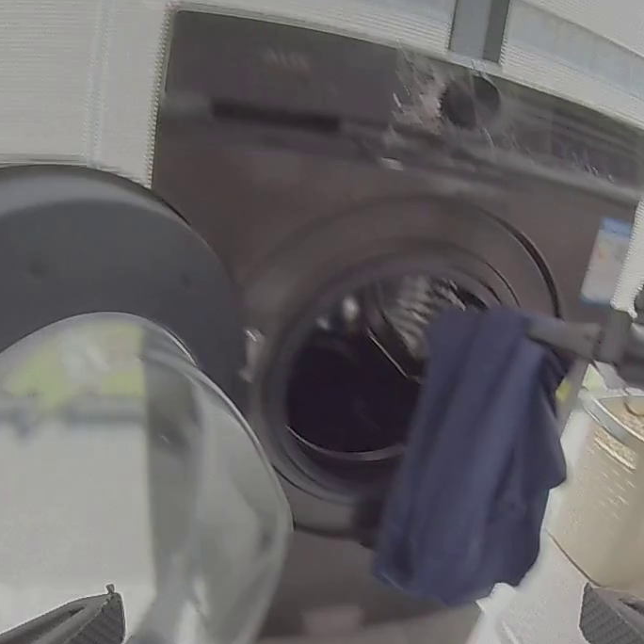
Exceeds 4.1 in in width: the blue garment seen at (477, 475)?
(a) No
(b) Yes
b
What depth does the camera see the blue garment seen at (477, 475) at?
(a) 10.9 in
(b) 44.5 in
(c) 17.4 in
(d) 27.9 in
c
